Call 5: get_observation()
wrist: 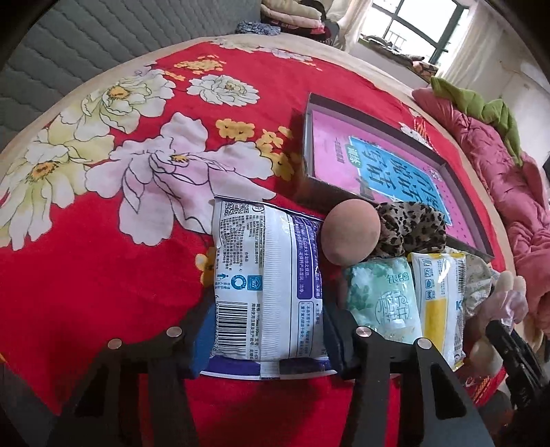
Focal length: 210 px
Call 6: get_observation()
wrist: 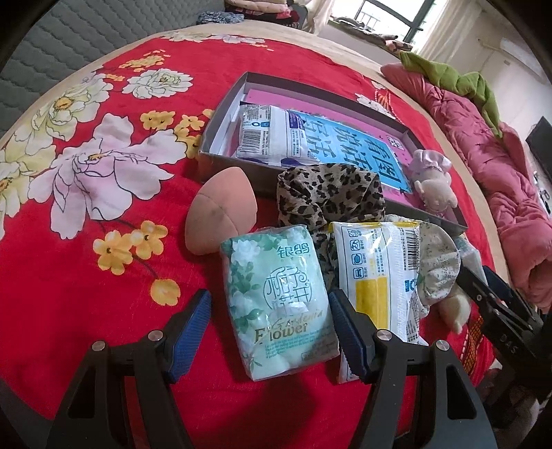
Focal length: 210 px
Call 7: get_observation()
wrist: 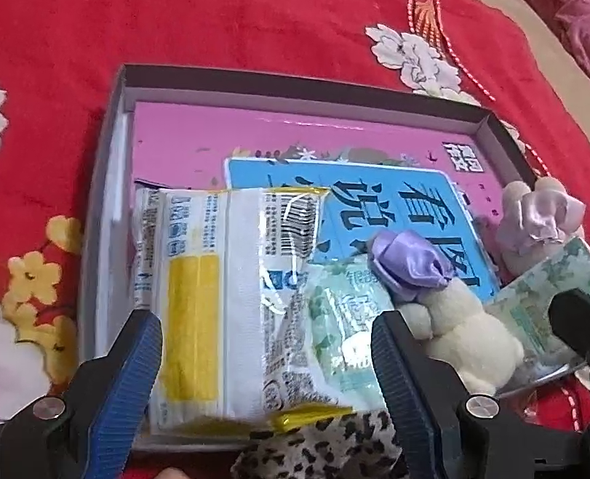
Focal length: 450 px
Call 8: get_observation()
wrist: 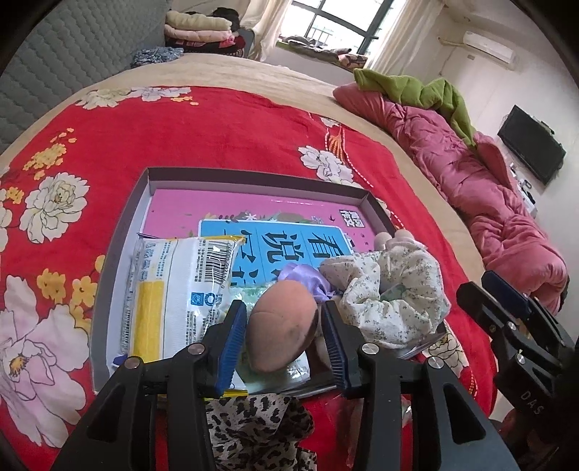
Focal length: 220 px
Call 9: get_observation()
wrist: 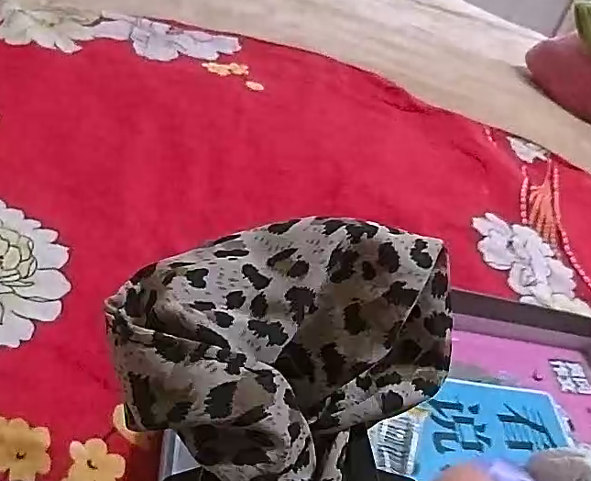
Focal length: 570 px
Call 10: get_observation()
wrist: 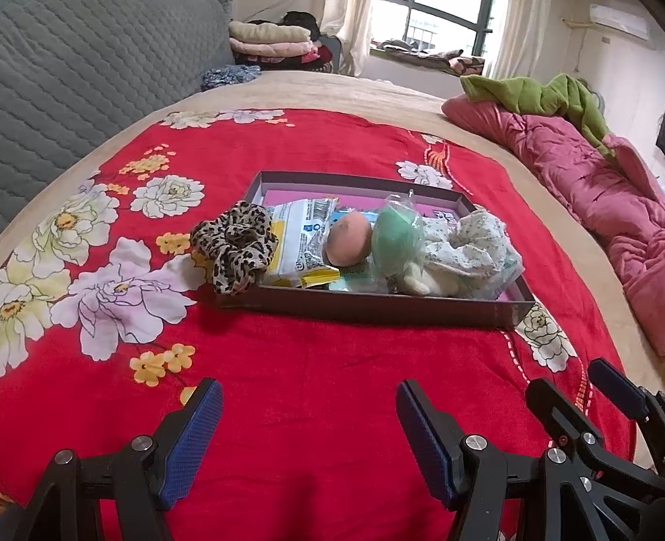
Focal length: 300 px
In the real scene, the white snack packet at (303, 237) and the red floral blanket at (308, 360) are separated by 10.2 centimetres, point to point.
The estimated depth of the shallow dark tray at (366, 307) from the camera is 23.5 centimetres.
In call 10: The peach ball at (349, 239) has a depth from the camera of 23.5 centimetres.
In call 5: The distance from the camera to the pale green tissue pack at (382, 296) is 11.3 centimetres.
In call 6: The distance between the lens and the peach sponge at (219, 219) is 11.0 centimetres.
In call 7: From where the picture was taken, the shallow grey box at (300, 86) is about 29.9 centimetres away.
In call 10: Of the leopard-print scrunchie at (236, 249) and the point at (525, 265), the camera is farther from the point at (525, 265).
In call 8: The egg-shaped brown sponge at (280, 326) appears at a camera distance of 10.3 centimetres.
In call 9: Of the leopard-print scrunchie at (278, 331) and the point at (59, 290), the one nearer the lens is the leopard-print scrunchie at (278, 331).
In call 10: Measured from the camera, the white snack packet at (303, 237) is 25.2 centimetres away.
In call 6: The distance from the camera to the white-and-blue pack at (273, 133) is 16.3 centimetres.
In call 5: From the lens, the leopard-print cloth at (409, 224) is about 13.7 centimetres away.
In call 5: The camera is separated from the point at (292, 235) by 11.6 centimetres.
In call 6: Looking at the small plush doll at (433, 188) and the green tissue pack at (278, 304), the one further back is the small plush doll.
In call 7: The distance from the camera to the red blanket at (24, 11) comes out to 27.4 centimetres.
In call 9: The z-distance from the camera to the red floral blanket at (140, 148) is 40.4 centimetres.
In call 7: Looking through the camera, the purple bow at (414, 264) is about 21.2 centimetres away.
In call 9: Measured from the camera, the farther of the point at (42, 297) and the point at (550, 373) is the point at (550, 373).
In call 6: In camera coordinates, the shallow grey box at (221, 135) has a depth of 17.3 centimetres.
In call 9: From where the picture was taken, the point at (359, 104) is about 57.0 centimetres away.
